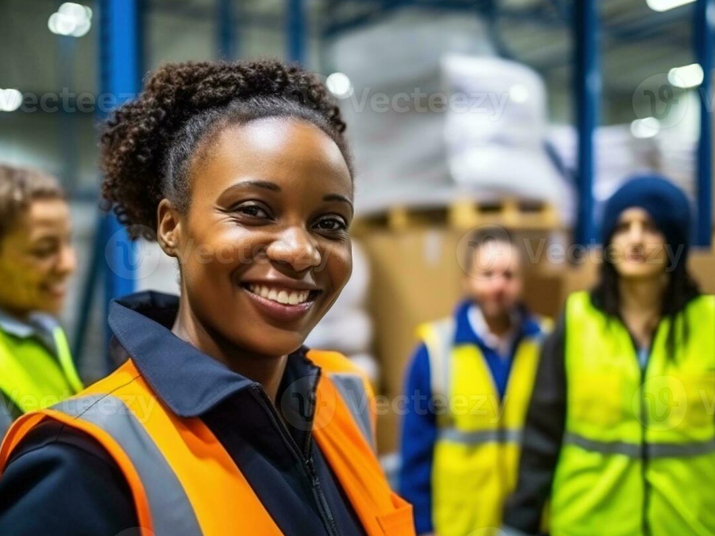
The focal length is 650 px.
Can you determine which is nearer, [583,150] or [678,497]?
[678,497]

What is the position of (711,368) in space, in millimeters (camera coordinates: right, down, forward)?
(1150, 327, 2111)

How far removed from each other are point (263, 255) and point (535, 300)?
3093 mm

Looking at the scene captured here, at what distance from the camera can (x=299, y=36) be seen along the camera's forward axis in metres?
5.39

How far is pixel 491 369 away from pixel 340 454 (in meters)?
1.77

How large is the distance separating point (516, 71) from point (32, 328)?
11.2 ft

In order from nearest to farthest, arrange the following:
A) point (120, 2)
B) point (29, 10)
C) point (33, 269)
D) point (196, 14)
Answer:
point (33, 269) → point (120, 2) → point (29, 10) → point (196, 14)

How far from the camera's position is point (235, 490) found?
38.4 inches

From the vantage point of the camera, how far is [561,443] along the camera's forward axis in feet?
7.53

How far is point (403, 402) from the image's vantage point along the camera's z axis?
3.04m

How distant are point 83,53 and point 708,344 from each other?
415 inches

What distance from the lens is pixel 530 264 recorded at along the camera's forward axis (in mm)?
3961

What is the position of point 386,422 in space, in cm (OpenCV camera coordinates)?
(19, 103, 431)

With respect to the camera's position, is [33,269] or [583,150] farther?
[583,150]

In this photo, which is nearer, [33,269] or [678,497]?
[33,269]

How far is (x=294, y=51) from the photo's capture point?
5390 mm

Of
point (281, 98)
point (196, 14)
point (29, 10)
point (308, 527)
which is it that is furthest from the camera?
point (196, 14)

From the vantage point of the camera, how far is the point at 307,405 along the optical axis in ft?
4.01

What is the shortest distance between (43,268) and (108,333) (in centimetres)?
25

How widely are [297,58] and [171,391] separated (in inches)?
183

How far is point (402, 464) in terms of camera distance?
296cm

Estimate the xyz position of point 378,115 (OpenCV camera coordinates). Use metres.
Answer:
(0.14, -1.02, 4.35)

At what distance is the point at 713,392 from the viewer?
2.11 meters
